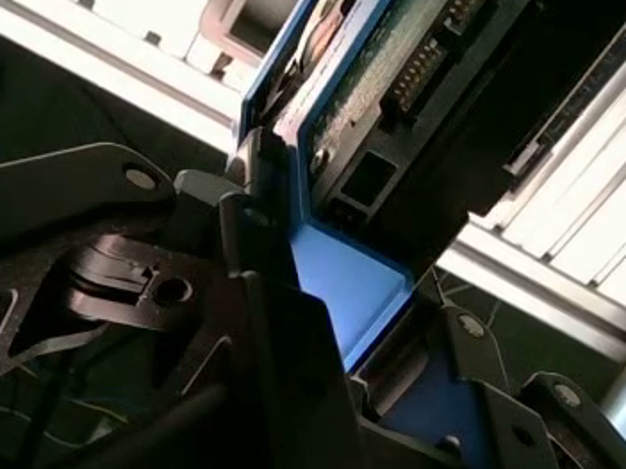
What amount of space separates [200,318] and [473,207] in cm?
5.5

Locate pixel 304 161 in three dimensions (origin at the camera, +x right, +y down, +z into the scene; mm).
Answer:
(-2, -15, 151)

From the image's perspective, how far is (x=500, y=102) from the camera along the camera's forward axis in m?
0.123

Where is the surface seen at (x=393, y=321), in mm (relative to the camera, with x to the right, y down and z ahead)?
(15, 17, 137)

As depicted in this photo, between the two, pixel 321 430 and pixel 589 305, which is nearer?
pixel 321 430

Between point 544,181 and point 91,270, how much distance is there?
381 mm

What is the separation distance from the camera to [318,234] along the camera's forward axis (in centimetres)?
12.9

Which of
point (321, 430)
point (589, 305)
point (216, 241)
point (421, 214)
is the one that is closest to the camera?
point (321, 430)

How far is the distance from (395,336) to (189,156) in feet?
4.020

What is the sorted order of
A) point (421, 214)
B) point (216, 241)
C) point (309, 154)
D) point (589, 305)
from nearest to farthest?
point (216, 241), point (421, 214), point (309, 154), point (589, 305)

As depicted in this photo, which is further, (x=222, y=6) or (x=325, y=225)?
(x=222, y=6)

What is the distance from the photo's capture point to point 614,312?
1.606 ft

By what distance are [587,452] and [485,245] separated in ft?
1.163

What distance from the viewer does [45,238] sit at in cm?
8.9

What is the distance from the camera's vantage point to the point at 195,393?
0.278ft

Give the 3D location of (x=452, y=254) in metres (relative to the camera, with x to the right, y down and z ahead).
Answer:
(0.089, 0.013, 0.462)

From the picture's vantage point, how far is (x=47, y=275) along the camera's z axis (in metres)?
0.102

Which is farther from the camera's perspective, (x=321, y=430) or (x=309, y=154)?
(x=309, y=154)

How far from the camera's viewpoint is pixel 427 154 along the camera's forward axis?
0.128 meters

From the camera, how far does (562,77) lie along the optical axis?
121mm

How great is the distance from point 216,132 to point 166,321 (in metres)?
0.316

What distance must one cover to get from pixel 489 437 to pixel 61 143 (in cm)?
131.2

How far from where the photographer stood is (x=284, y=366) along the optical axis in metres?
0.083
